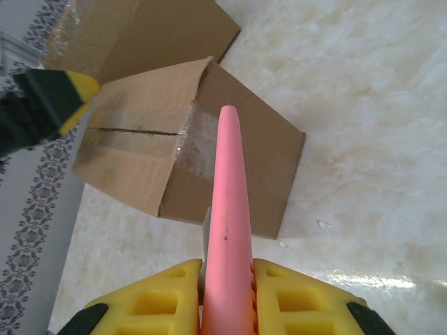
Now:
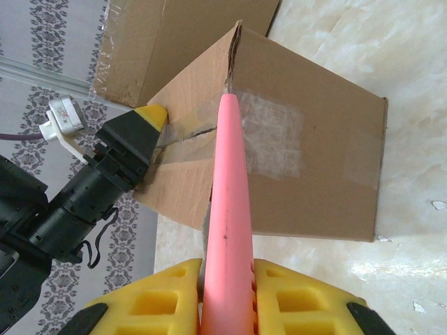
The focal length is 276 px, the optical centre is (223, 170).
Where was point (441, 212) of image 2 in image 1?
[323, 230]
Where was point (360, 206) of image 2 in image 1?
[271, 218]
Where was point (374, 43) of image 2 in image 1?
[303, 94]
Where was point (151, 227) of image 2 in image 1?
[70, 209]
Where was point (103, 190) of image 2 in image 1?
moved
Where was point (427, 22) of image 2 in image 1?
[338, 92]
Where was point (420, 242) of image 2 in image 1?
[306, 249]
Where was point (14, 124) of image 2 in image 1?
out of view
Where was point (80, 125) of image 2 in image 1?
moved
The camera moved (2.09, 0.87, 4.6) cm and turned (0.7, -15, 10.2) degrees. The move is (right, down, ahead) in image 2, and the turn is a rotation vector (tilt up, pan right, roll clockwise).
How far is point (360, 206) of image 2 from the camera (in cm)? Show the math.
Match in image 1: (271, 218)
Lens distortion: small
With the camera's turn undone = (271, 218) rotated by (-0.7, 15, -10.2) degrees = (360, 209)
Shift in y = 209 - 206 = 3 px, too small to triangulate
Depth by eye ~ 23.2 cm
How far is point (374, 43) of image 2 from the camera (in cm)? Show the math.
Match in image 1: (303, 94)
Lens distortion: small
With the camera's turn undone = (303, 94) rotated by (-0.7, 15, -10.2) degrees = (372, 68)
Shift in y = 68 - 43 = 25 px
Pixels from centre = 68 - 170 = -102 px
Depth = (focal length * move down - pixels from centre * move ahead) / shift = (276 * 0.87 - (-102) * 4.6) / 25 = (240.12 - (-469.2)) / 25 = 709.32 / 25 = 28.4 cm
